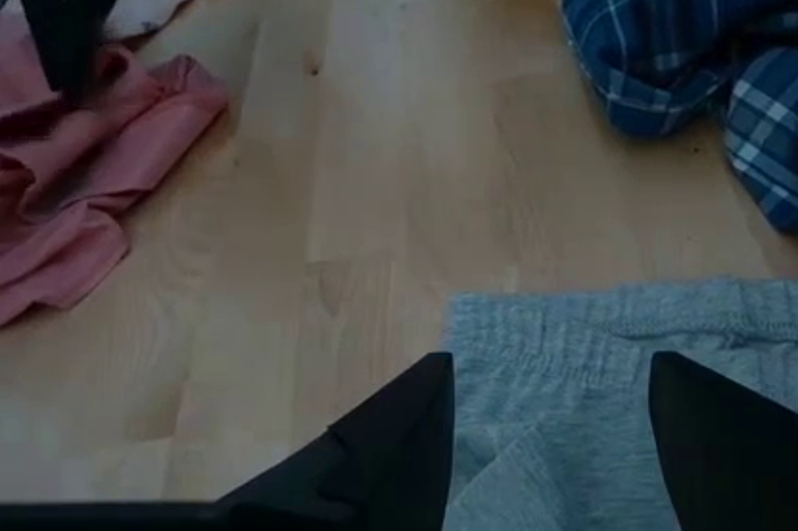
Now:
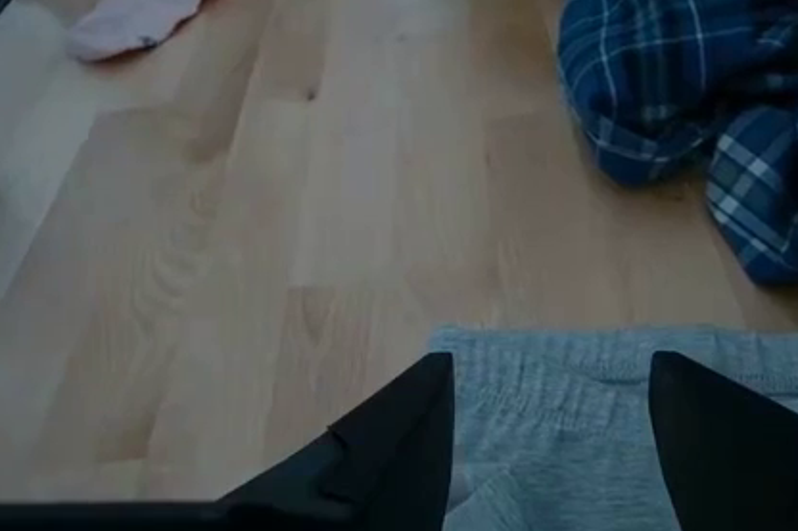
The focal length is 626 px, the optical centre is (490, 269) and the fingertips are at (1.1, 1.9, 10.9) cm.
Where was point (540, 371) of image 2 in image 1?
[563, 330]
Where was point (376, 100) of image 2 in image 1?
[381, 71]
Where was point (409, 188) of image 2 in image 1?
[419, 157]
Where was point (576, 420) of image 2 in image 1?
[601, 378]
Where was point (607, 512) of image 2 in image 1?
[637, 467]
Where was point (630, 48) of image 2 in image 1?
out of view
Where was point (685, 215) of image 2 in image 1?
[703, 165]
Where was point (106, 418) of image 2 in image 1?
[132, 400]
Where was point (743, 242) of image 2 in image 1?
[764, 190]
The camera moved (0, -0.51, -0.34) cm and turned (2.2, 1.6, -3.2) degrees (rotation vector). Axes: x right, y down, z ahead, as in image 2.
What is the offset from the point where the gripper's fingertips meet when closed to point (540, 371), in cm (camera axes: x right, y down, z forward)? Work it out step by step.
In image 1: (563, 330)
Lens distortion: small, but there's too little parallax to triangulate reliably
Depth ≈ 21.9 cm
Right of the camera = (x - centre x) × depth / focal length = (540 - 490) × 21.9 / 626 = 1.7 cm
Down from the camera = (y - centre y) × depth / focal length = (371 - 269) × 21.9 / 626 = 3.6 cm
From the fingertips = (right, down, depth) - fingertips = (1.7, 3.6, 21.9) - (1.1, 1.9, 10.9) = (0.6, 1.7, 11.0) cm
Between the fingers? no
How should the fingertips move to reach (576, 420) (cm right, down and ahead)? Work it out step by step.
In image 1: (601, 378)
Lens distortion: small, but there's too little parallax to triangulate reliably
Depth ≈ 20.6 cm
Right of the camera = (x - centre x) × depth / focal length = (576 - 490) × 20.6 / 626 = 2.8 cm
Down from the camera = (y - centre y) × depth / focal length = (420 - 269) × 20.6 / 626 = 5.0 cm
From the fingertips = (right, down, depth) - fingertips = (2.8, 5.0, 20.6) - (1.1, 1.9, 10.9) = (1.7, 3.1, 9.7) cm
Between the fingers? no
